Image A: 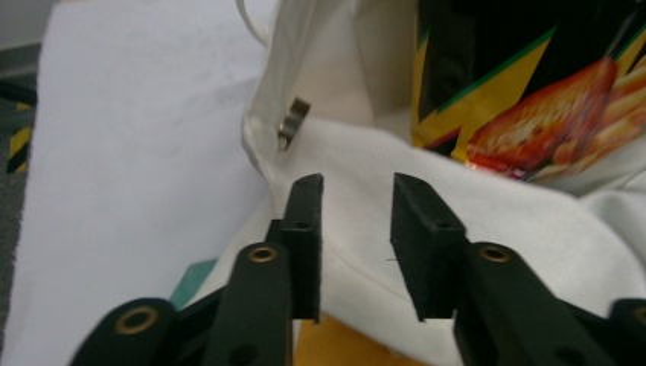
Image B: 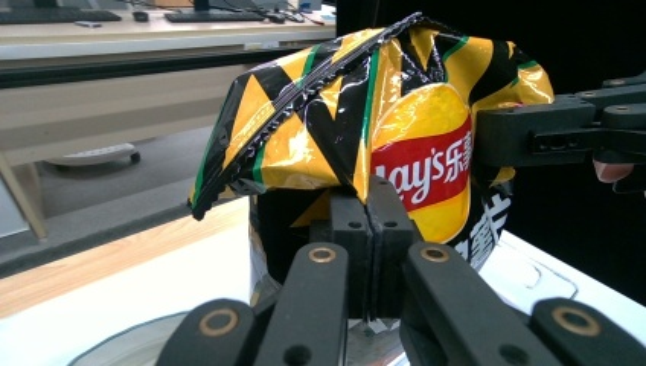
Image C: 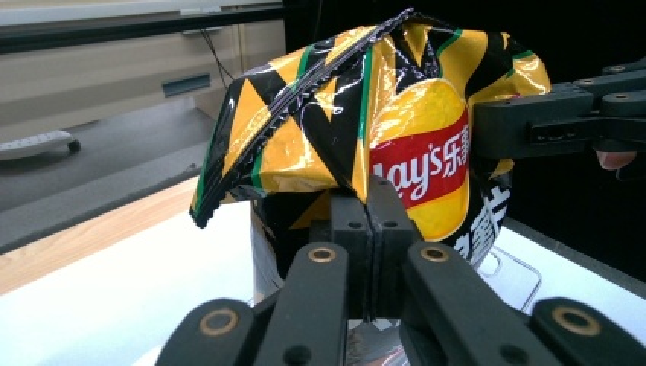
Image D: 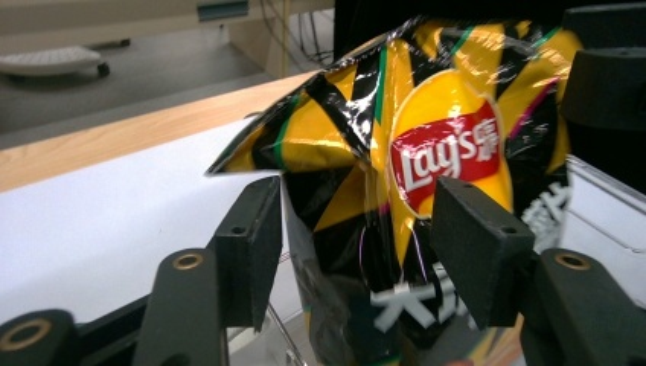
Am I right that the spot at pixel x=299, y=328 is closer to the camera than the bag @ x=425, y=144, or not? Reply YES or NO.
NO
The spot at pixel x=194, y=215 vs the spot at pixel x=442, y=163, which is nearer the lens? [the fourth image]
The spot at pixel x=442, y=163
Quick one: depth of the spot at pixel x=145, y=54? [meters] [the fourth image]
Approximately 1.745m
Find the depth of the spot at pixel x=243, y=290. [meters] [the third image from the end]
Approximately 0.421m
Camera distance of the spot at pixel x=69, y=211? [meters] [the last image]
Approximately 0.271m
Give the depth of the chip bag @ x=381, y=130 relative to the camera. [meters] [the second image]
Approximately 0.116m
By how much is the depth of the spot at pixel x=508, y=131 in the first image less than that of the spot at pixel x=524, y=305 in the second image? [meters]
0.291m
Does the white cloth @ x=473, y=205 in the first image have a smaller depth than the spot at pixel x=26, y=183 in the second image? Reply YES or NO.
YES
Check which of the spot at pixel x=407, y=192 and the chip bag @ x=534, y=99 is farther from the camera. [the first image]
The chip bag @ x=534, y=99
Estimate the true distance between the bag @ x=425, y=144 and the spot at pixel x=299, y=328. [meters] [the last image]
Approximately 0.154m
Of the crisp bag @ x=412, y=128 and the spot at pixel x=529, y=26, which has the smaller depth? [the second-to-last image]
The crisp bag @ x=412, y=128
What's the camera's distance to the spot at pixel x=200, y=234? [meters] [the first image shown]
Approximately 0.169m
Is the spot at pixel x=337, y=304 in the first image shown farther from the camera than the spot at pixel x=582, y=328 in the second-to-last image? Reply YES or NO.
YES
